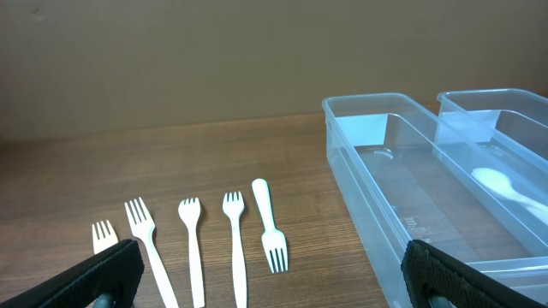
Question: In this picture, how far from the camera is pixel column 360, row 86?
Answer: 0.617 metres.

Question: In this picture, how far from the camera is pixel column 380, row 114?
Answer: 0.443 metres.

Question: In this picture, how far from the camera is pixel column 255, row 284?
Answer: 0.277 metres.

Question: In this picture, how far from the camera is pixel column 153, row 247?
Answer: 0.323 metres.

